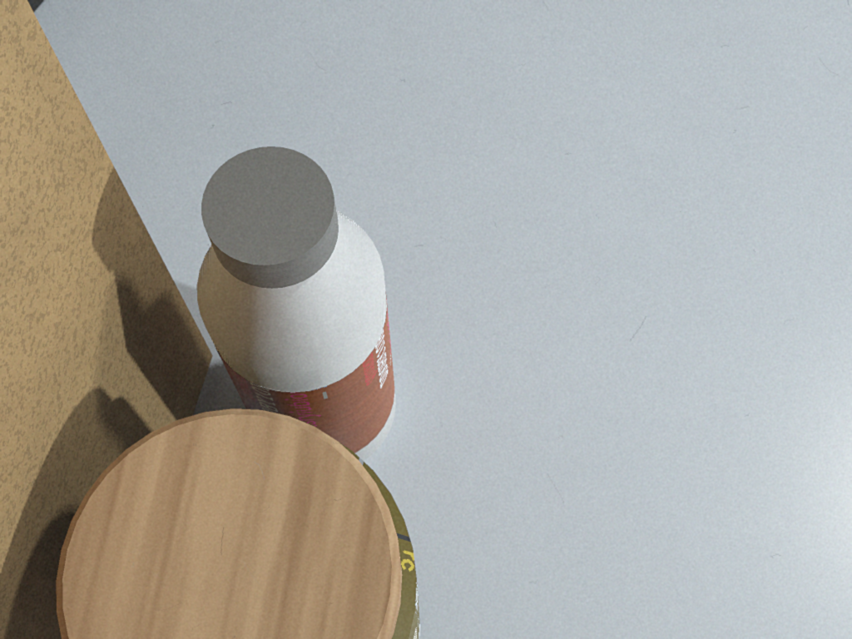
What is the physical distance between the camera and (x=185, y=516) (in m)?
0.259

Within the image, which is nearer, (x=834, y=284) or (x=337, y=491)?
(x=337, y=491)

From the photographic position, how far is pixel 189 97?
1.447 feet

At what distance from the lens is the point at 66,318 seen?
0.268m

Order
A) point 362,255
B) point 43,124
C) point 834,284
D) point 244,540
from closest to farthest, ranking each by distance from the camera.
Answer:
point 43,124 → point 244,540 → point 362,255 → point 834,284

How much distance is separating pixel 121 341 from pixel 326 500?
3.32 inches

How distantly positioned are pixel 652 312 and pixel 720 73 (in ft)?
0.348

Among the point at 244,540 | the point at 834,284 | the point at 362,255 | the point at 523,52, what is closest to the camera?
the point at 244,540

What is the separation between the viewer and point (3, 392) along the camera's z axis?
24.4cm

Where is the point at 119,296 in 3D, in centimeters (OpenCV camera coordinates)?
(-8.1, -0.6, 29.9)

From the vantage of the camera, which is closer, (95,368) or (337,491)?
(337,491)

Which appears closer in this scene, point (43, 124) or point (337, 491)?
point (43, 124)

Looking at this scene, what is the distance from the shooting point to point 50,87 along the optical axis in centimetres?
23.4

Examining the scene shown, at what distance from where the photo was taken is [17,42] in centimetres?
21.7

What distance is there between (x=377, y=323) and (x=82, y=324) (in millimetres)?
74

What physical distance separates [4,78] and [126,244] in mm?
85

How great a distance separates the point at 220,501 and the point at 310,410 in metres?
0.063

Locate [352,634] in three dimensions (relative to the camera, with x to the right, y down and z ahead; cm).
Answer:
(-1.6, 6.9, 25.0)

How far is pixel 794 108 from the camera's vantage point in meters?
0.438

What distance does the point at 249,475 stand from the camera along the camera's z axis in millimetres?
263

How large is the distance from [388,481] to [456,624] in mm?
52

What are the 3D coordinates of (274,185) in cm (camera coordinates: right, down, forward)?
(-3.4, -3.0, 25.8)

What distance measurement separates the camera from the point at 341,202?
424 mm
